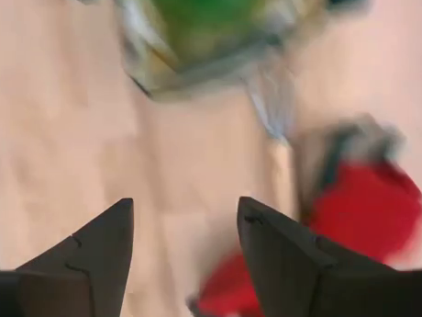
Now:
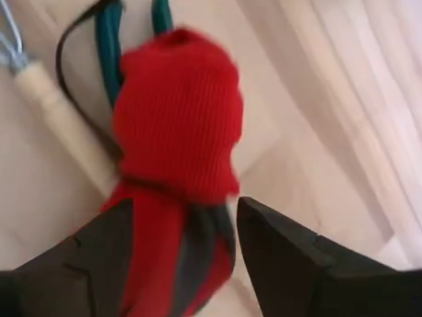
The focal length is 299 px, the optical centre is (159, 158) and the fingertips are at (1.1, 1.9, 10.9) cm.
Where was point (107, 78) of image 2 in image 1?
[325, 172]
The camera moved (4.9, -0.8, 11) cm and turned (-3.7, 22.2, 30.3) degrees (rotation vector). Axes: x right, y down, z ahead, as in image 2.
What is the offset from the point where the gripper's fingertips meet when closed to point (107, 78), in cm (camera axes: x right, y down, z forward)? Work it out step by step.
Same point in image 1: (325, 172)
Lens distortion: small
Corrected for the turn = (325, 172) rotated by (3.7, -22.2, -30.3) degrees = (182, 105)
Shift in x = 182 - 107 = 75 px
Pixels from centre = 182 - 159 = 23 px
Depth = (focal length * move right - pixels from centre * move ahead) / shift = (299 * 4.9 - 23 * 11) / 75 = (1465.1 - 253) / 75 = 1212.1 / 75 = 16.2 cm
Right of the camera = (x - centre x) * depth / focal length = (107 - 159) * 16.2 / 299 = -2.8 cm
Down from the camera = (y - centre y) * depth / focal length = (78 - 158) * 16.2 / 299 = -4.3 cm
Offset = (right, down, depth) - fingertips = (-2.8, -4.3, 16.2) - (1.1, 1.9, 10.9) = (-3.9, -6.2, 5.3) cm
Would closing now pinch that exact spot? no
